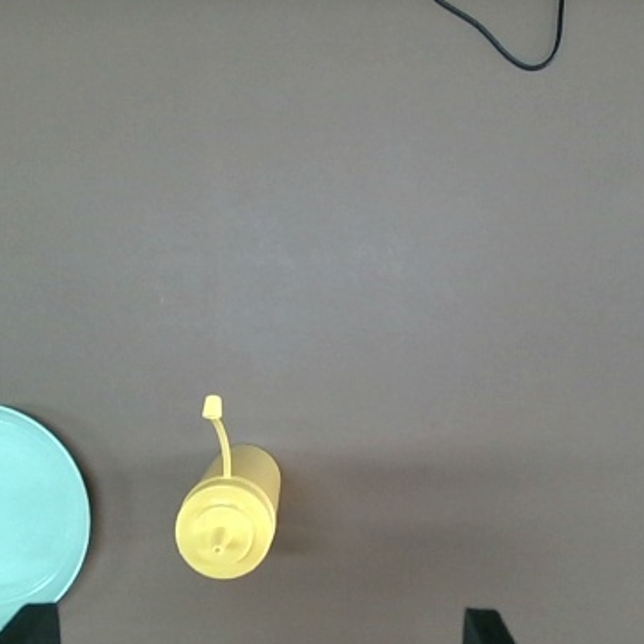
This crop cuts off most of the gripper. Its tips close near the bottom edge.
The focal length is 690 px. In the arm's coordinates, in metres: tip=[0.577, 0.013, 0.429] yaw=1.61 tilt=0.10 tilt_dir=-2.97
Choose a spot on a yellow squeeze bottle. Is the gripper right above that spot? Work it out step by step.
Yellow squeeze bottle: pixel (227, 515)
Where the gripper would land: (303, 437)
Gap right in the image ≈ -0.043 m
Gap up in the image ≈ -0.029 m
Image right, in the arm's axes = (cos(yaw), sin(yaw)) = (cos(1.61), sin(1.61)) = (-0.039, 0.999)
Image up, in the arm's axes = (-sin(yaw), cos(yaw)) = (-0.999, -0.039)
Move = gap right × image right + gap up × image up = -0.043 × (-0.039, 0.999) + (-0.029) × (-0.999, -0.039) = (0.031, -0.042) m
Target = tip + move = (0.577, 0.013) + (0.031, -0.042) = (0.608, -0.029) m
Length of the move = √(0.031² + (-0.042)²) = 0.052 m
Lined up (within 0.02 m)? 0.052 ≥ 0.02, so no
